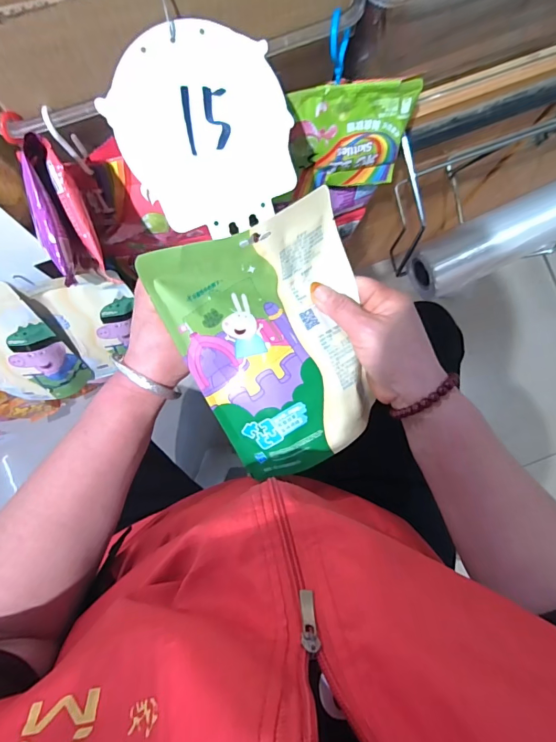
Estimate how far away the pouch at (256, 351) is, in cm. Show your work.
Edge pixels: (232, 236), (319, 464)
Real span ≈ 19.7 cm
Span in pixels = √((319 − 232)² + (464 − 236)²) = 244 px
Focal length ≈ 400 px
Depth = focal length × real span ÷ span in pixels = 400 × 19.7 ÷ 244 = 32.3 cm
